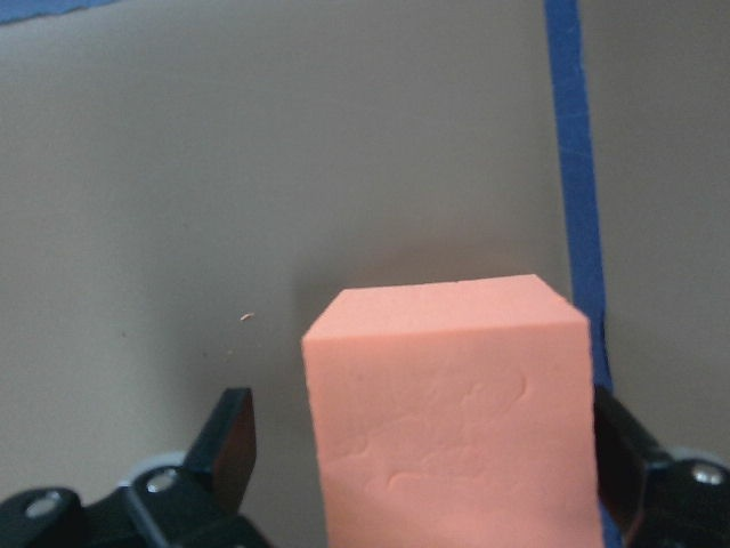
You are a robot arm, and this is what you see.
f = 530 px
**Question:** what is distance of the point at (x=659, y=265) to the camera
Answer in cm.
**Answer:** 16.7 centimeters

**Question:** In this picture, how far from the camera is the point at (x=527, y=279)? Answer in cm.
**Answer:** 16.6 centimeters

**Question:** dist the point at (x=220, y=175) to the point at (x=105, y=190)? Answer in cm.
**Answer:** 4.0 centimeters

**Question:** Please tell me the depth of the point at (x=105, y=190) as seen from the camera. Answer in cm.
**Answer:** 17.8 centimeters

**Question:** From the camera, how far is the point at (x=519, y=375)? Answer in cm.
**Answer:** 11.3 centimeters

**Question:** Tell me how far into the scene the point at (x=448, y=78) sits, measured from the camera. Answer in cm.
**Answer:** 16.3 centimeters

